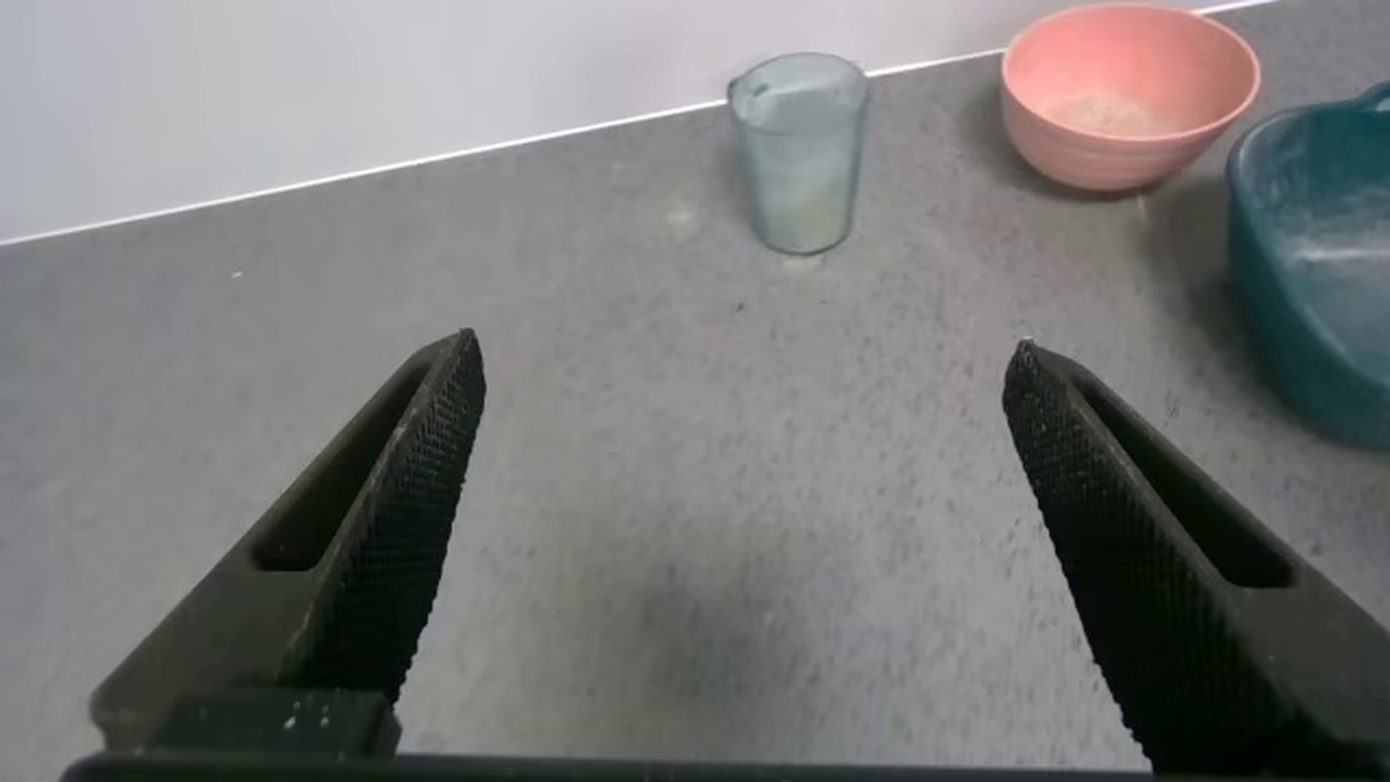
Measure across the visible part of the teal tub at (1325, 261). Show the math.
Physical span ≈ 17.6 cm
Edges: (1307, 105), (1307, 422)
Apparent span = 422 − 105 = 317 px
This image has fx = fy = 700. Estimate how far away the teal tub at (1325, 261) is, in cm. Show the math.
Distance = focal length × physical span / apparent span = 700 × 17.6 / 317 = 38.9 cm
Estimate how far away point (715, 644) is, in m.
0.36
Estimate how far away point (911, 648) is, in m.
0.34
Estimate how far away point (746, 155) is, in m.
0.45
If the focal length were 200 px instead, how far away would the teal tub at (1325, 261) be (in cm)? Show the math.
Distance = focal length × physical span / apparent span = 200 × 17.6 / 317 = 11.1 cm
